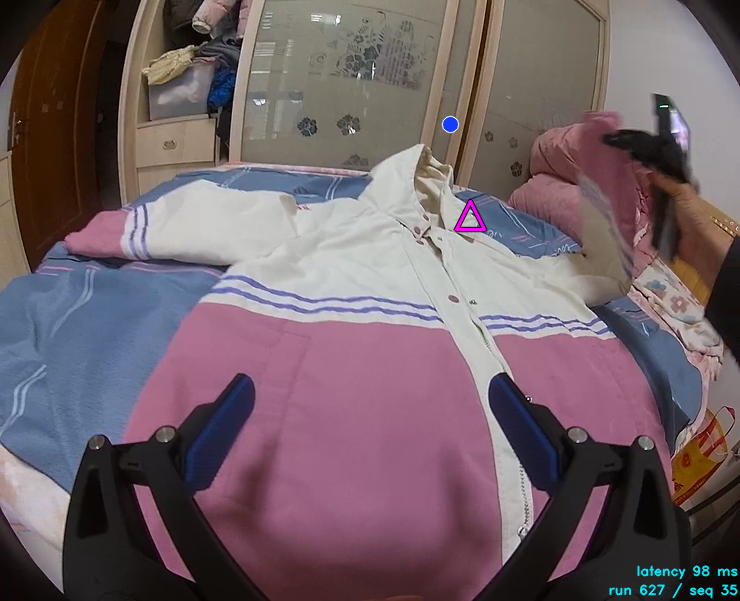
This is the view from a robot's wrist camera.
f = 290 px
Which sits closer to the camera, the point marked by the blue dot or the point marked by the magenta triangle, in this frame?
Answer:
the point marked by the magenta triangle
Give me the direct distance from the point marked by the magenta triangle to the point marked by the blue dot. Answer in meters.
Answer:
Looks like 0.788 m.
